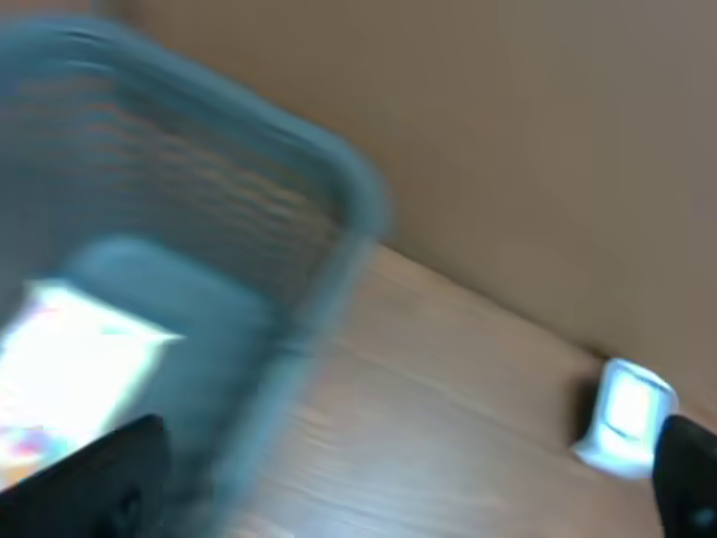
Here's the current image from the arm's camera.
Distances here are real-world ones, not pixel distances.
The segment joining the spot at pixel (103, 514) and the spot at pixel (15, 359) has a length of 47.0 cm.
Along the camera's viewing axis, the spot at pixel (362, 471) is 54.9 cm out.
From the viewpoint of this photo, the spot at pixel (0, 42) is 34.8 cm away.
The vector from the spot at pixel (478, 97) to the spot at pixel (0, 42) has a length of 38.1 cm.
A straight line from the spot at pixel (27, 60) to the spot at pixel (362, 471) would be 48.3 cm long.
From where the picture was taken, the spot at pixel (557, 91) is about 43.1 cm away.
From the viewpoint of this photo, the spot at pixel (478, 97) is 47.2 cm away.
